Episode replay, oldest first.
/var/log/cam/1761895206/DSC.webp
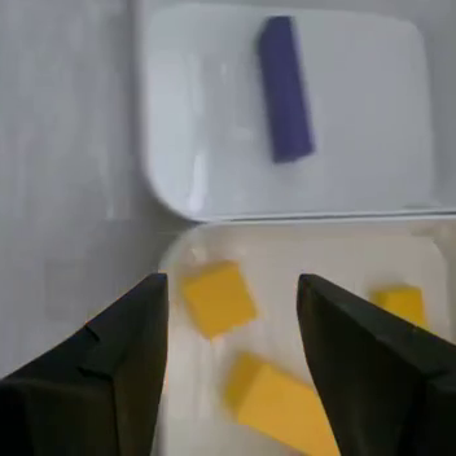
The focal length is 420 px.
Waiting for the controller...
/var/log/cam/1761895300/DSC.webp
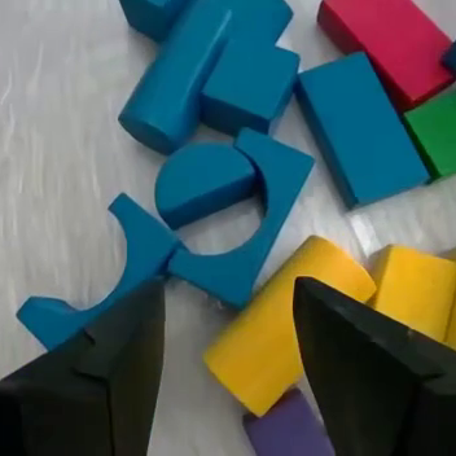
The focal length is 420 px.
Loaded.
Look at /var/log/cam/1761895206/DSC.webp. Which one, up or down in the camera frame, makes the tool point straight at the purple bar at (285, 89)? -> up
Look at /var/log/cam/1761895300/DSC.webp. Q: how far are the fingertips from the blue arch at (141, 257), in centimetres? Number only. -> 4.9
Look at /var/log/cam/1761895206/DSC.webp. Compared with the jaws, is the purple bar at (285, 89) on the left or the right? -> right
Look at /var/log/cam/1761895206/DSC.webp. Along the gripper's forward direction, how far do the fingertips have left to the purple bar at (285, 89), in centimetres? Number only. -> 14.9
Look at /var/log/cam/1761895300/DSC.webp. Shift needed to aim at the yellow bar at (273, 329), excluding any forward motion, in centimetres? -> 1.8 to the right, 2.7 down
